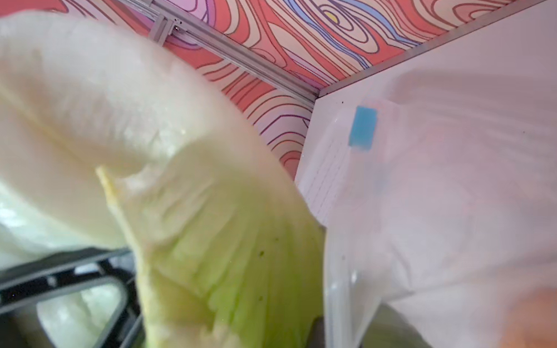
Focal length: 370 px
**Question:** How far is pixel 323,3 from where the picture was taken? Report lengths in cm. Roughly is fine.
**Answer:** Approximately 63cm.

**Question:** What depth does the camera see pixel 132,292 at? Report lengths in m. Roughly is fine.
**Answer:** Close to 0.12m.

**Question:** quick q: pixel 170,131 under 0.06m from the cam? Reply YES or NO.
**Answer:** NO.

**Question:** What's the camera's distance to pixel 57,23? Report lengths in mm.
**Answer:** The depth is 103mm.

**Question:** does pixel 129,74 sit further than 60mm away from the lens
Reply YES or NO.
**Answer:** YES.

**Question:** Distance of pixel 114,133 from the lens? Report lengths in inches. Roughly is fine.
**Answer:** About 4in from the camera.

